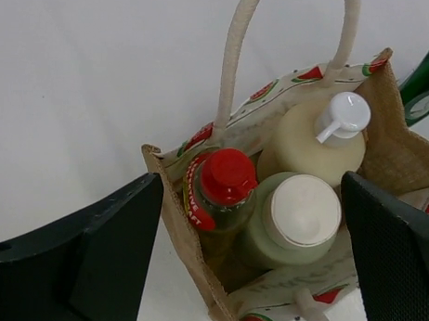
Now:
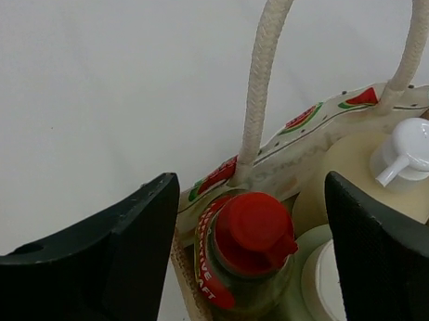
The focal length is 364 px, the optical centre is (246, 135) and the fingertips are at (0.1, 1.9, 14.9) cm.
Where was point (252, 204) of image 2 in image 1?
[227, 158]
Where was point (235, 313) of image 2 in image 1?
[215, 233]
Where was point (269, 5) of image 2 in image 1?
[236, 15]
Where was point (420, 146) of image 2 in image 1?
[348, 113]
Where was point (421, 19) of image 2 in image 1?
[351, 18]
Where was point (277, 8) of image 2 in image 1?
[241, 19]
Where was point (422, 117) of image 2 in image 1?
[355, 90]
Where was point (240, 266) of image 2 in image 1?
[219, 199]
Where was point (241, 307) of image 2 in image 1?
[220, 229]
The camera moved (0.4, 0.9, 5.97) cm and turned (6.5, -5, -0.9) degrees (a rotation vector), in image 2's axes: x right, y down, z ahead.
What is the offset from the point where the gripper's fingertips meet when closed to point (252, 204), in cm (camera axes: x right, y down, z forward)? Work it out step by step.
Same point in image 1: (227, 158)
Lens distortion: small
With the camera's turn undone = (227, 158) rotated by (-6.5, 5, 0.9) degrees = (258, 200)
Parallax in x = 258 − 252 = 6 px, too small to triangulate
Estimated depth ≈ 12.7 cm
Right of the camera = (x − centre x) × depth / focal length = (252 − 246) × 12.7 / 364 = 0.2 cm
Down from the camera = (y − centre y) × depth / focal length = (204 − 135) × 12.7 / 364 = 2.4 cm
Offset = (right, down, depth) − fingertips = (0.2, 2.4, 12.7) − (0.1, 1.9, 14.9) = (0.1, 0.5, -2.2) cm
Would the fingertips close on that exact spot? maybe
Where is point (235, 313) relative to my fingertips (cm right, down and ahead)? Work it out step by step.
Same point in image 1: (215, 233)
Lens distortion: small
With the camera's turn undone = (215, 233) rotated by (-6.5, 5, 0.9) degrees = (244, 278)
Parallax in y = 278 − 313 = -35 px
Pixels from centre = 278 − 135 = 143 px
Depth = (focal length × move down − pixels from centre × move ahead) / parallax = (364 × 0.9 − 143 × 5.97) / (-35) = (327.6 − 853.71) / (-35) = -526.11 / (-35) = 15.0 cm
Right of the camera = (x − centre x) × depth / focal length = (235 − 246) × 15.0 / 364 = -0.5 cm
Down from the camera = (y − centre y) × depth / focal length = (313 − 135) × 15.0 / 364 = 7.3 cm
Offset = (right, down, depth) − fingertips = (-0.5, 7.3, 15.0) − (0.1, 1.9, 14.9) = (-0.6, 5.4, 0.1) cm
Would the fingertips close on that exact spot? no
